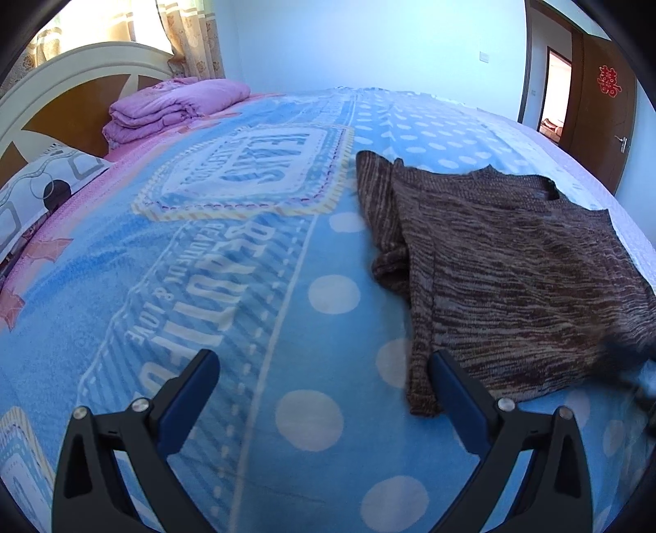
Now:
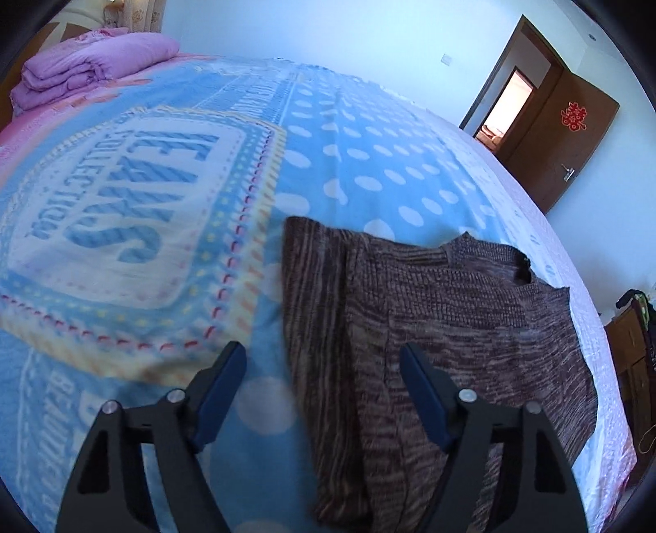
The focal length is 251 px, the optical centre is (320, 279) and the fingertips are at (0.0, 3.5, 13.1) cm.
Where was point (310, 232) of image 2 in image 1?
[370, 156]
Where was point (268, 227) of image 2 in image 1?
[348, 166]
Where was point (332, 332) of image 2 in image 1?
[385, 191]
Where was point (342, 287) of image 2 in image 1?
[390, 176]
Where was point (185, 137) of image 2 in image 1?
[287, 136]
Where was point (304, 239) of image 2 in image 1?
[366, 159]
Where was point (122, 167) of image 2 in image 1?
[247, 153]
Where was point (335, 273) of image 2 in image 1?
[386, 171]
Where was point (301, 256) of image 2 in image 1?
[365, 164]
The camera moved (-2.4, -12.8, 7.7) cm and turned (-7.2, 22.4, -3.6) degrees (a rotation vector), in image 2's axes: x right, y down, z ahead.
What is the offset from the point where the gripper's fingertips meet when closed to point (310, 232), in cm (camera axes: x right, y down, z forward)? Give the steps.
In image 1: (370, 156)
Lens distortion: too large to triangulate
Depth ≈ 14.3 cm
Right of the camera = (x - centre x) * depth / focal length = (310 - 320) * 14.3 / 251 = -0.6 cm
Down from the camera = (y - centre y) * depth / focal length = (232 - 279) * 14.3 / 251 = -2.7 cm
From the fingertips = (right, down, depth) - fingertips = (-0.6, -2.7, 14.3) - (0.0, 3.5, 13.1) = (-0.6, -6.2, 1.2) cm
Between the fingers? no
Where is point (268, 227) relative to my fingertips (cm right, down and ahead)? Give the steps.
In image 1: (348, 166)
Lens distortion: too large to triangulate
Depth ≈ 16.5 cm
Right of the camera = (x - centre x) * depth / focal length = (268 - 320) * 16.5 / 251 = -3.4 cm
Down from the camera = (y - centre y) * depth / focal length = (227 - 279) * 16.5 / 251 = -3.4 cm
From the fingertips = (right, down, depth) - fingertips = (-3.4, -3.4, 16.5) - (0.0, 3.5, 13.1) = (-3.4, -6.9, 3.4) cm
Between the fingers? no
